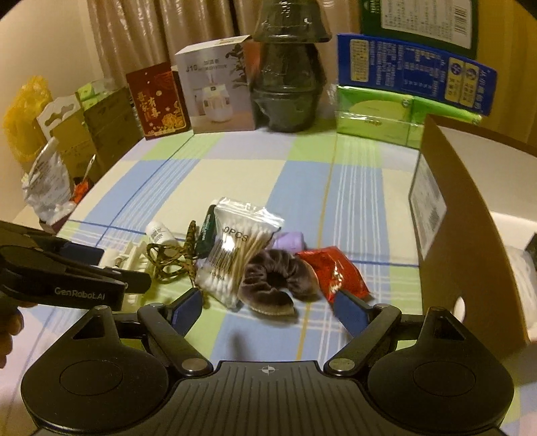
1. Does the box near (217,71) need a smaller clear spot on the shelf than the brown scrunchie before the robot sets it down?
No
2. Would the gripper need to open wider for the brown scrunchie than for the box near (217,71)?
No
